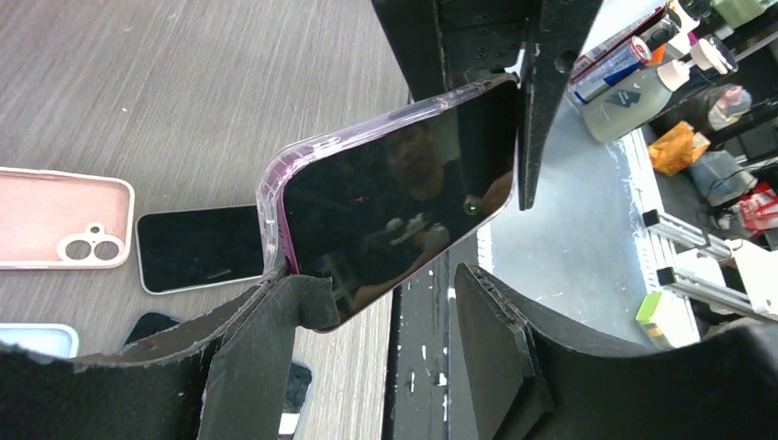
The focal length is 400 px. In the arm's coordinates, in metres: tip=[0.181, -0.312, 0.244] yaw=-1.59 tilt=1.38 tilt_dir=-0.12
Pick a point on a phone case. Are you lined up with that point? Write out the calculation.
Phone case: at (66, 217)
Going straight down, the gripper lands at: (370, 276)
Offset right in the image ~ -0.158 m
Offset up in the image ~ 0.090 m
Image right, in the arm's axes = (cos(yaw), sin(yaw)) = (cos(-1.59), sin(-1.59)) = (-0.019, -1.000)
Image up, in the arm's axes = (-sin(yaw), cos(yaw)) = (1.000, -0.019)
Move = offset right * image right + offset up * image up = -0.158 * (-0.019, -1.000) + 0.090 * (1.000, -0.019) = (0.093, 0.156) m
Goal = tip + move = (0.181, -0.312) + (0.093, 0.156) = (0.274, -0.156) m
Length of the move = sqrt(0.093**2 + 0.156**2) = 0.182 m
Lined up (within 0.02 m)? 0.182 >= 0.02, so no
